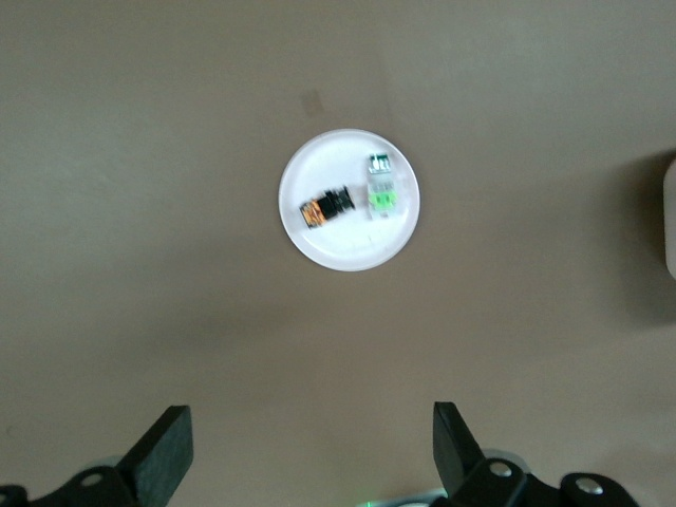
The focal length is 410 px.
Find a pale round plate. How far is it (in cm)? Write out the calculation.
Pixel: (353, 242)
Endpoints: (299, 149), (399, 249)
Size in pixels = sqrt((399 - 299)^2 + (249 - 149)^2) = 141 px
Actual size: about 18.9 cm
Depth = focal length * actual size / size in pixels = 410 * 18.9 / 141 = 55.0 cm
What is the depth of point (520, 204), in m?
0.560
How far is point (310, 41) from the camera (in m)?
0.507
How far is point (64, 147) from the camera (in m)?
0.535
